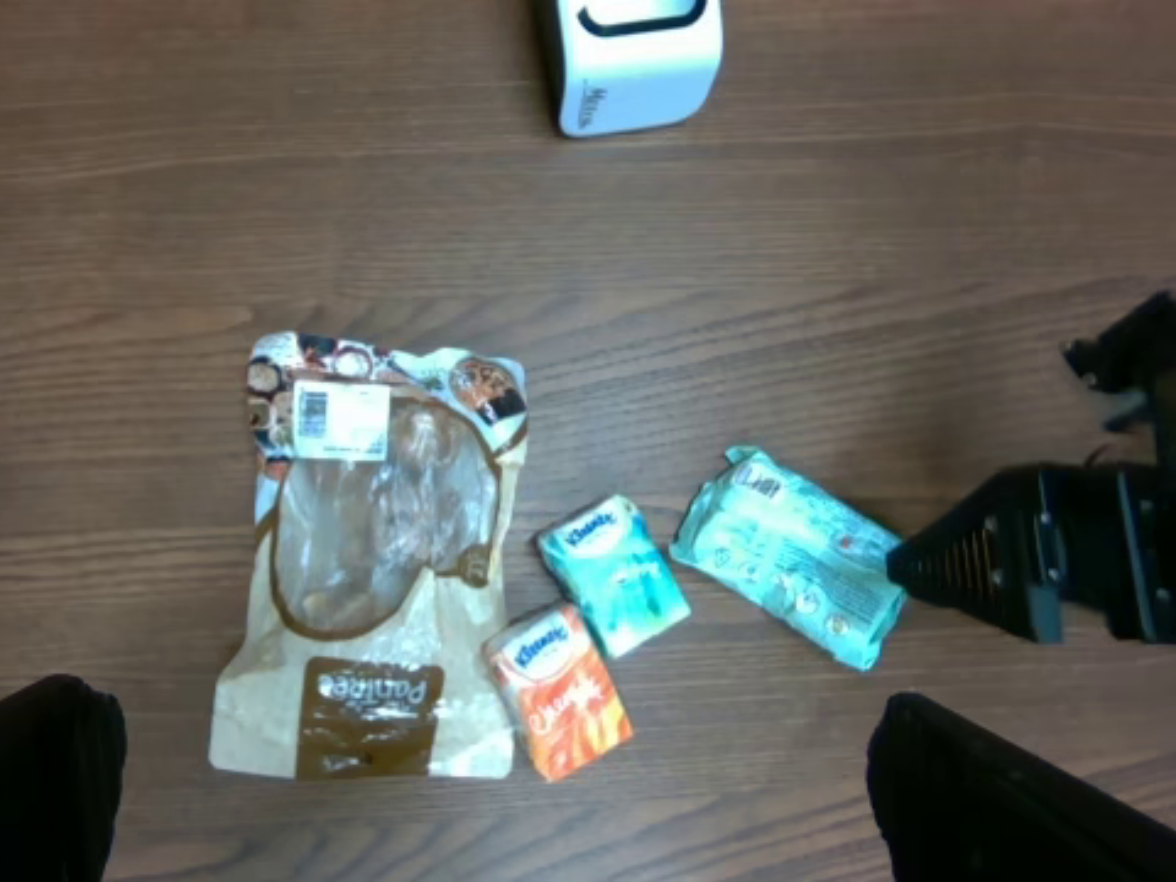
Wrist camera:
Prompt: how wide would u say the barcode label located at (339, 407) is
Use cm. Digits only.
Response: 4.7

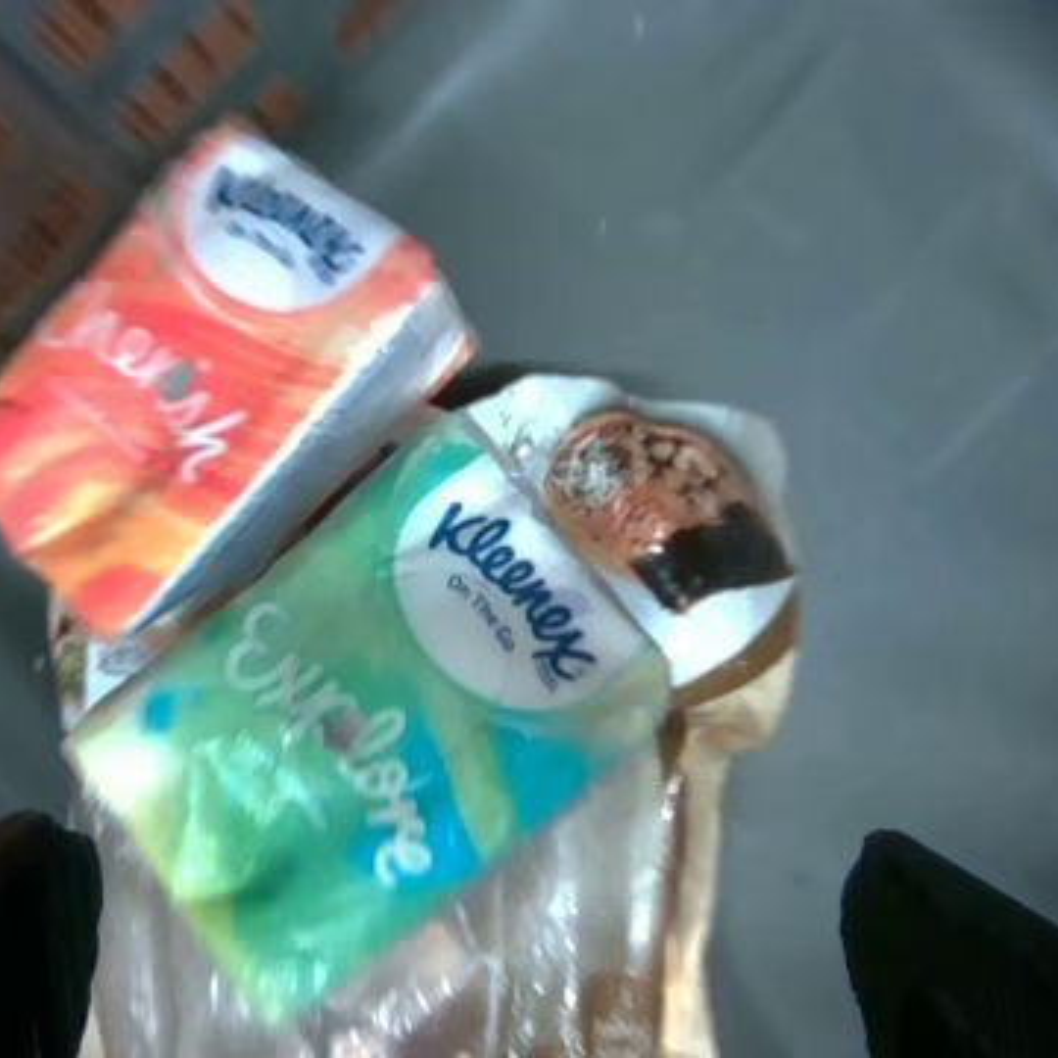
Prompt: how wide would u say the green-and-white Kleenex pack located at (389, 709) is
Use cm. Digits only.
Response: 5.1

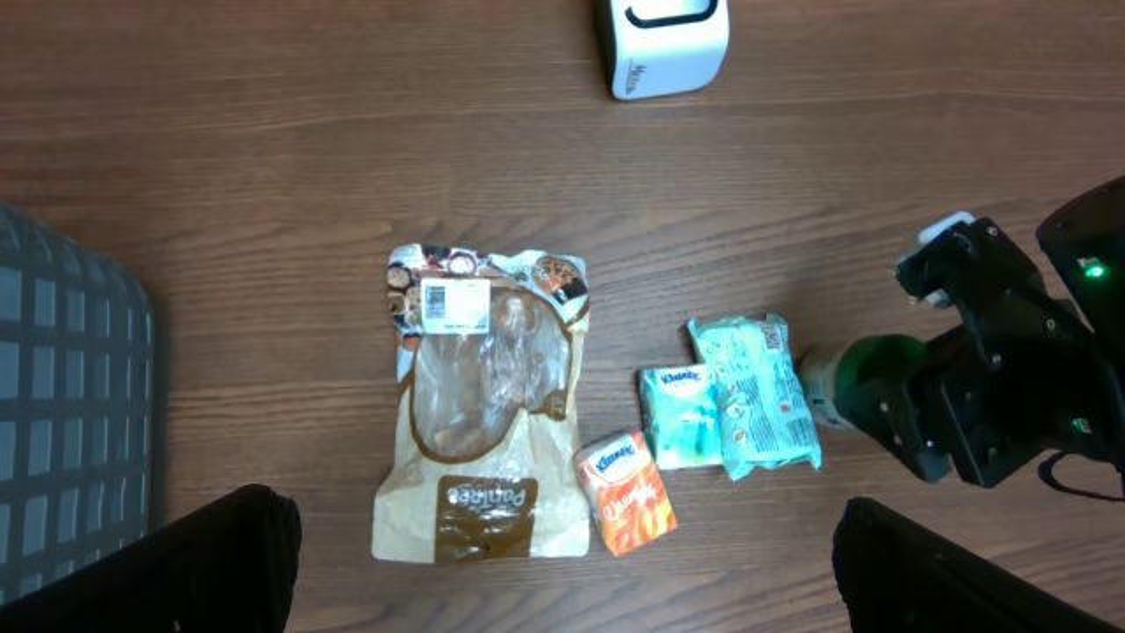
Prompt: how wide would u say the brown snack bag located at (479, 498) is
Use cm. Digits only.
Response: 12.9

